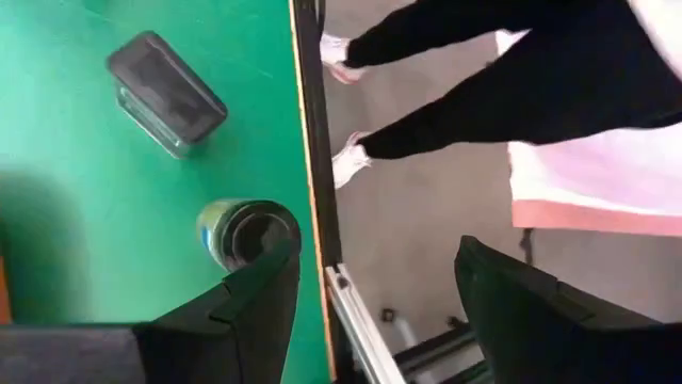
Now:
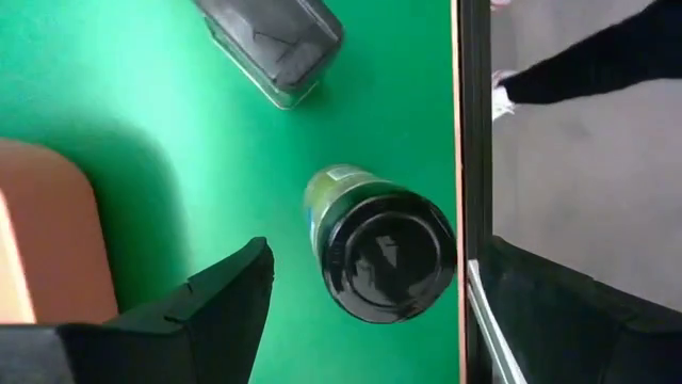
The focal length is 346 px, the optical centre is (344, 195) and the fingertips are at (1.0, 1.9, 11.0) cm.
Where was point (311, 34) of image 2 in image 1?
[207, 110]
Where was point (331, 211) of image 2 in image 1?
[222, 218]
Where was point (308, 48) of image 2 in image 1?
[205, 118]
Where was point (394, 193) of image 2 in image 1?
[261, 201]
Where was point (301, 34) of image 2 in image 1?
[199, 110]
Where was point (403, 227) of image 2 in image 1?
[269, 223]
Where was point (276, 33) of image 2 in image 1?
[182, 108]
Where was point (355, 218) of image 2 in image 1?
[237, 218]
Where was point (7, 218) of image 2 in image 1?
out of view
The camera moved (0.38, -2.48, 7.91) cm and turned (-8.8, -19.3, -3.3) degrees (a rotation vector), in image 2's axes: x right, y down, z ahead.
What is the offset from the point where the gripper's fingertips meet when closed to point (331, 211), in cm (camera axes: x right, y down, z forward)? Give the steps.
In image 1: (222, 218)
Lens distortion: small
With the camera's turn undone = (222, 218) rotated by (8.8, 19.3, 3.3) degrees = (344, 161)
Parallax in y = 161 - 211 = -50 px
Pixels from centre = 161 - 195 = -34 px
Depth = (focal length · move down - pixels from centre · move ahead) / parallax = (346 · (-2.48) - (-34) · 7.91) / (-50) = (-858.08 - (-268.94)) / (-50) = -589.14 / (-50) = 11.8 cm
Right of the camera = (x - centre x) · depth / focal length = (331 - 344) · 11.8 / 346 = -0.4 cm
Down from the camera = (y - centre y) · depth / focal length = (211 - 195) · 11.8 / 346 = 0.5 cm
Offset = (right, down, depth) - fingertips = (-0.4, 0.5, 11.8) - (1.0, 1.9, 11.0) = (-1.4, -1.4, 0.8) cm
Between the fingers? maybe
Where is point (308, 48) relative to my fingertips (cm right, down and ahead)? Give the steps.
In image 1: (205, 118)
Lens distortion: small
With the camera's turn undone = (205, 118) rotated by (8.8, 19.3, 3.3) degrees = (331, 63)
Parallax in x = 331 - 308 = 23 px
Pixels from centre = 331 - 344 = -13 px
Depth = (focal length · move right - pixels from centre · move ahead) / parallax = (346 · 0.38 - (-13) · 7.91) / 23 = (131.48 - (-102.83)) / 23 = 234.31 / 23 = 10.2 cm
Right of the camera = (x - centre x) · depth / focal length = (308 - 344) · 10.2 / 346 = -1.1 cm
Down from the camera = (y - centre y) · depth / focal length = (48 - 195) · 10.2 / 346 = -4.3 cm
Offset = (right, down, depth) - fingertips = (-1.1, -4.3, 10.2) - (1.0, 1.9, 11.0) = (-2.1, -6.2, -0.8) cm
Between the fingers? no
